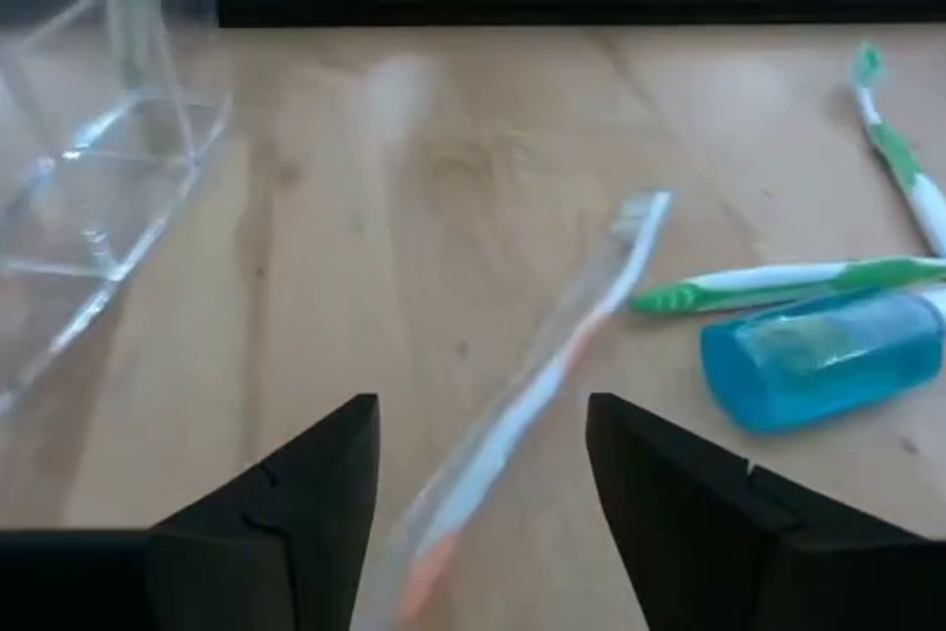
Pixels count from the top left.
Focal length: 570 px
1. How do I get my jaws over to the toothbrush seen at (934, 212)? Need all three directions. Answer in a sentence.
Go 0.186 m to the right, 0.017 m up and 0.124 m forward.
